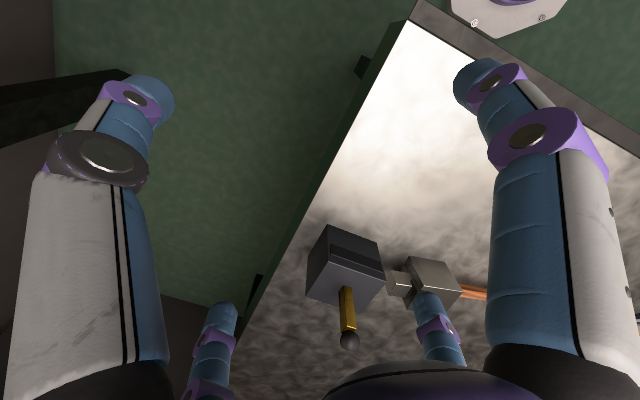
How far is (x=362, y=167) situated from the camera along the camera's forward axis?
536 millimetres

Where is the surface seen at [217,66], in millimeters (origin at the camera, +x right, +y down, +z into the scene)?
(-436, -568, 1150)

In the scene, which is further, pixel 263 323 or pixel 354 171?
pixel 263 323

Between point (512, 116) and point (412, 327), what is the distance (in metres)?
0.849

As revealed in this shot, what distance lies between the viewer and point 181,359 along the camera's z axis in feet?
5.378

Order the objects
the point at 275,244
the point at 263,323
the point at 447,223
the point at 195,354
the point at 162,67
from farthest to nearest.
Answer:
the point at 275,244, the point at 162,67, the point at 263,323, the point at 447,223, the point at 195,354

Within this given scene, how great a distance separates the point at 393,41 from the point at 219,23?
0.932 meters

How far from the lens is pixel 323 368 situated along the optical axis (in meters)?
0.922

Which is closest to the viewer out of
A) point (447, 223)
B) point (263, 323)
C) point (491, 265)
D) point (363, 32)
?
point (491, 265)

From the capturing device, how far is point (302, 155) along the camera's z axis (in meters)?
1.354

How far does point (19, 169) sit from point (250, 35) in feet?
3.825

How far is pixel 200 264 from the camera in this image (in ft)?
5.735

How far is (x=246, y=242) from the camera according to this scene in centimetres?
164.9

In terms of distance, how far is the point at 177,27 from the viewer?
1079 mm

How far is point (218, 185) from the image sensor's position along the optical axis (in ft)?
4.748

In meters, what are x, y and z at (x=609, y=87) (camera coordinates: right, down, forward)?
(1.258, -0.489, 1.176)

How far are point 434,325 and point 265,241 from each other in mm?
1530

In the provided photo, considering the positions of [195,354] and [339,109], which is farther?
[339,109]

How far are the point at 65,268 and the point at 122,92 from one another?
76mm

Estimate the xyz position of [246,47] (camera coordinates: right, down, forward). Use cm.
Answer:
(-30.2, -62.7, 111.3)

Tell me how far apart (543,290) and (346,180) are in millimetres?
505

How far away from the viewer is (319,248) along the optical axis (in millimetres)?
587

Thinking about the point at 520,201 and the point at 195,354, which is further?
the point at 195,354
